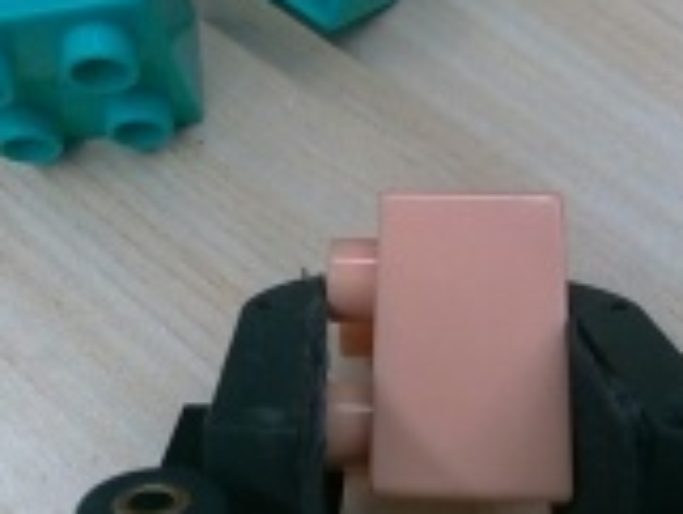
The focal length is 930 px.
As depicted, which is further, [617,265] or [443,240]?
[617,265]

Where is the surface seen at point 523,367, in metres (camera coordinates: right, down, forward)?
(0.018, 0.011, 0.089)

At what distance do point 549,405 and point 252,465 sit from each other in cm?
3.1

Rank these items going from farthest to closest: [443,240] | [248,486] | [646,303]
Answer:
[646,303]
[443,240]
[248,486]

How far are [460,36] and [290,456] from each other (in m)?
0.087

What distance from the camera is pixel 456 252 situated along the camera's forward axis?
94 millimetres

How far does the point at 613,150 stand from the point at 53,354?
0.084 metres

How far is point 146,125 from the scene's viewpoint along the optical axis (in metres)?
0.134

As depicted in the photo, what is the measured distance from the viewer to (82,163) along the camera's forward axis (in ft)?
0.457

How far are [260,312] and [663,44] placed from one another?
0.262 ft

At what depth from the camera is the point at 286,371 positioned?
0.080 m

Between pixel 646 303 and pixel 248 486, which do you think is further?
pixel 646 303

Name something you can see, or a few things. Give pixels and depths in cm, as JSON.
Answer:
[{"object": "teal bricks", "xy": [40, 10], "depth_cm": 11.1}, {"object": "pink brick", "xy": [473, 346], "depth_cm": 9.1}]

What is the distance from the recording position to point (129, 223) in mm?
135

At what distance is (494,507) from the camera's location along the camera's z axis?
0.087m

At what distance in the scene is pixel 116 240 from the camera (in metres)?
0.135

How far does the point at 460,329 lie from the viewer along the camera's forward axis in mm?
91

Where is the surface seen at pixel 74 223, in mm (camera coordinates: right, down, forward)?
(-39, -5, 136)
